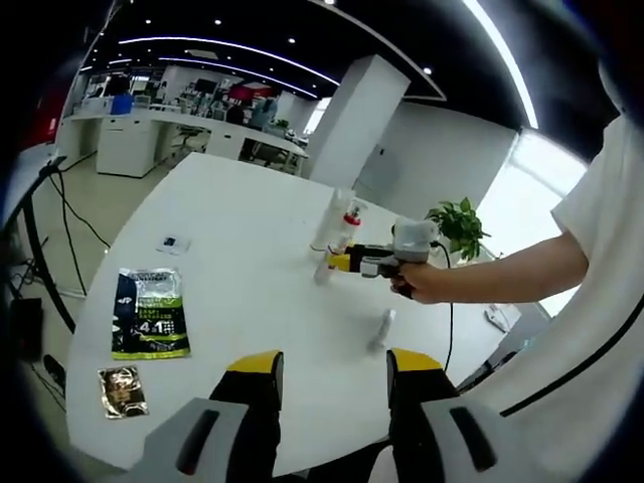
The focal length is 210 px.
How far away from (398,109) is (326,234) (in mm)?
4088

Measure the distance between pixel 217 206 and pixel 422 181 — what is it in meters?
2.988

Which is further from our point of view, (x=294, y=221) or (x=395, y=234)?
(x=294, y=221)

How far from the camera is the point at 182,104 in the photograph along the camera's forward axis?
225.9 cm

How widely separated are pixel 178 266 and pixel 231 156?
2.137 metres

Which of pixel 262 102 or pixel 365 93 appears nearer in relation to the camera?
pixel 365 93

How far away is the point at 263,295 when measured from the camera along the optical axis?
0.339 m

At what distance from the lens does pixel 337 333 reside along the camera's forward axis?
0.343 meters

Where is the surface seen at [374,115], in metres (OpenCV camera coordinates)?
(0.591, -1.918, 2.429)

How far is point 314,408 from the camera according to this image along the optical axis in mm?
215

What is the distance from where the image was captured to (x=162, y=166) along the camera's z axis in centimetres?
198.3

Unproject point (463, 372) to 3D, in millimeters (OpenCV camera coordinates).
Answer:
(314, 282, 379)

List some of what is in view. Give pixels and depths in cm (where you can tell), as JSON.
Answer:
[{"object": "green packet", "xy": [149, 312]}, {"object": "small brown packet", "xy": [123, 390]}, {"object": "potted plant", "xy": [459, 224], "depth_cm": 96.2}, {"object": "small card", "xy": [173, 244], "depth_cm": 31.7}, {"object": "tube", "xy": [334, 213], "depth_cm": 44.2}, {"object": "red-collared bottle", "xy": [349, 227], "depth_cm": 47.1}]

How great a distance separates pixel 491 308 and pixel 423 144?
286.9 centimetres

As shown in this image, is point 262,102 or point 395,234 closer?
point 395,234

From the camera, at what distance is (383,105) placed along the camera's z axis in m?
2.358

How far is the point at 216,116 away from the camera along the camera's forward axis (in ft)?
9.747

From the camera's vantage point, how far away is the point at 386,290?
0.540m
